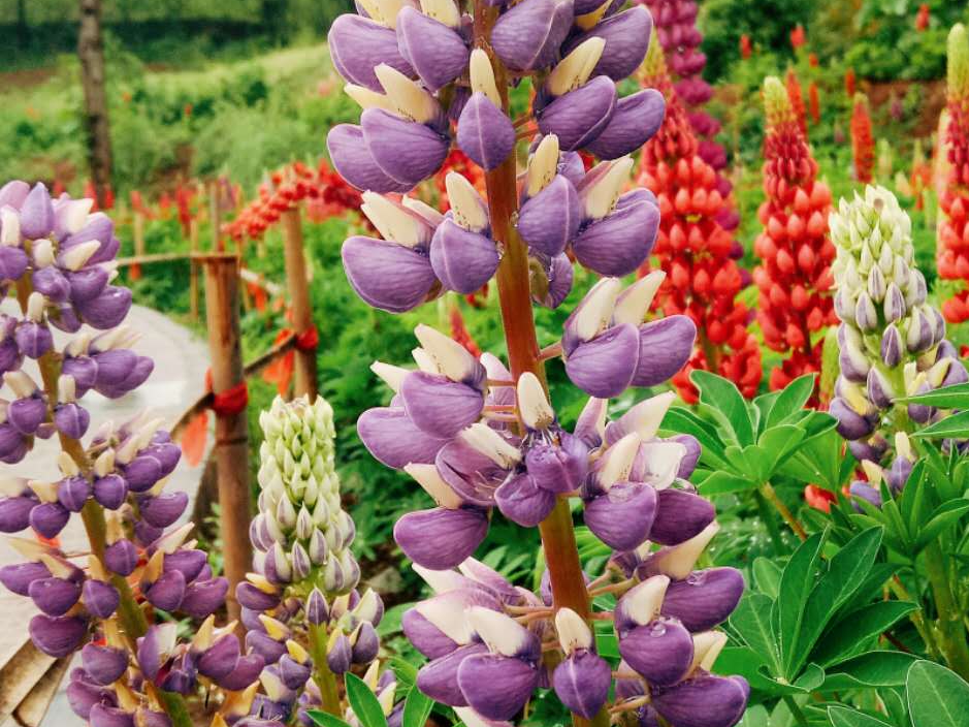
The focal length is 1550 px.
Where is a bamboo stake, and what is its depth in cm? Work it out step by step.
Location: (228, 420)
Endpoints: (219, 254), (236, 617)
Size in pixels = √((236 - 219)² + (617 - 254)²) = 363 px
Physical size ≈ 45.0 cm
Depth = focal length · physical size / size in pixels = 1550 · 45.0 / 363 = 192.1 cm
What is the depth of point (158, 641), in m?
1.382
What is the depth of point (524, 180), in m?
1.025
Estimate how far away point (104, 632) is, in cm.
139.0
